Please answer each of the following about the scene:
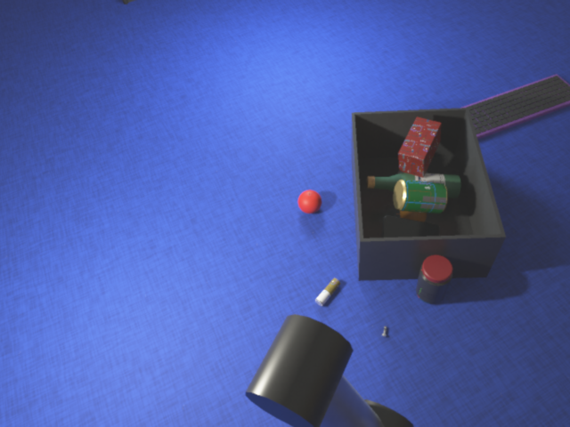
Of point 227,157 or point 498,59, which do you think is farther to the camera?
point 498,59

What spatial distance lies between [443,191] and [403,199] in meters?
0.100

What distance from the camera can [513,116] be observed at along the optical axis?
4.411ft

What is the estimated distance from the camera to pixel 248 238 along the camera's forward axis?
3.966ft

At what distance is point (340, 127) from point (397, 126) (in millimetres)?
235

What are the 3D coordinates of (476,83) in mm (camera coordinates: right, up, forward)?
(621, 423, 1476)

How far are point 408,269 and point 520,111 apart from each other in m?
0.680

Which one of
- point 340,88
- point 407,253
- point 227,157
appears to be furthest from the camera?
point 340,88

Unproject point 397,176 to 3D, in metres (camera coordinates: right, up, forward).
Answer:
(0.282, 0.093, 1.156)

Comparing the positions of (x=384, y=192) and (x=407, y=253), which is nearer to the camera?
(x=407, y=253)

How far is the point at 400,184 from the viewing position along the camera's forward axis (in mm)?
1075

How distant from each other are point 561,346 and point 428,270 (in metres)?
0.325

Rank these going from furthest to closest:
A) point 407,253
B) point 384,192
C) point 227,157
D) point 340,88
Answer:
1. point 340,88
2. point 227,157
3. point 384,192
4. point 407,253

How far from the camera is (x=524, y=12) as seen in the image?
1686 mm

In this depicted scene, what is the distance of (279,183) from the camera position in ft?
4.296

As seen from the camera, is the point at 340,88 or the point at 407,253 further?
the point at 340,88

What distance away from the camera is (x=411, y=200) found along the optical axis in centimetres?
105.3

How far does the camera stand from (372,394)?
0.943 m

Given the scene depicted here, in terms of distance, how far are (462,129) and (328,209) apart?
1.354 ft

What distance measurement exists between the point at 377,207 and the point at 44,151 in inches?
40.29

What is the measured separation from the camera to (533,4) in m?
1.711

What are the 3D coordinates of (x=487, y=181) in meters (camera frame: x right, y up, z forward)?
(0.455, 0.073, 1.022)

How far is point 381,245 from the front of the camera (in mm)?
973
